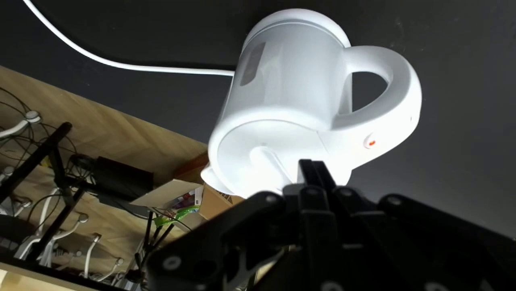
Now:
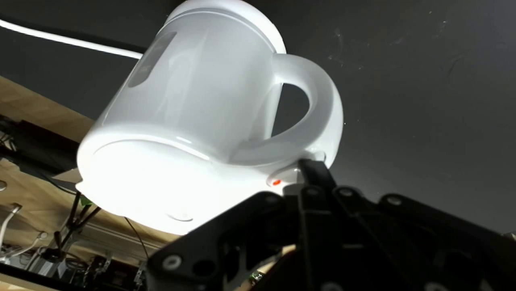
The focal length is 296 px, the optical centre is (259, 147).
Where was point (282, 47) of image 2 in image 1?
[348, 43]
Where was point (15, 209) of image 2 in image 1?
[96, 238]
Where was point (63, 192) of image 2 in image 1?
[136, 218]
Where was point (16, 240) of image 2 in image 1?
[97, 268]
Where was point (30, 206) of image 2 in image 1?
[108, 235]
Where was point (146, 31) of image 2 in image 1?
[228, 50]
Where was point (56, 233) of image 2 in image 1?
[136, 254]
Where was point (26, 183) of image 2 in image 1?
[104, 213]
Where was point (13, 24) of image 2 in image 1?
[121, 63]
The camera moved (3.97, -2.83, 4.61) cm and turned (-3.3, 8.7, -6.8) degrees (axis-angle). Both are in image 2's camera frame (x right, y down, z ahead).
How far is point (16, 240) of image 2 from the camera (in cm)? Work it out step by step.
Match in image 1: (97, 268)
Lens distortion: small
Without the rotation = (97, 268) rotated by (3.3, -8.7, 6.8) degrees = (23, 236)
Shift in x = 23 - 16 = 7 px, too small to triangulate
Depth: about 310.9 cm
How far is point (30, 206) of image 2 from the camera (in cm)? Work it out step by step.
Match in image 1: (108, 235)
Lens distortion: small
Without the rotation = (108, 235) rotated by (3.3, -8.7, 6.8) degrees = (39, 202)
Shift in x = 39 - 30 = 9 px, too small to triangulate
Depth: about 248.6 cm
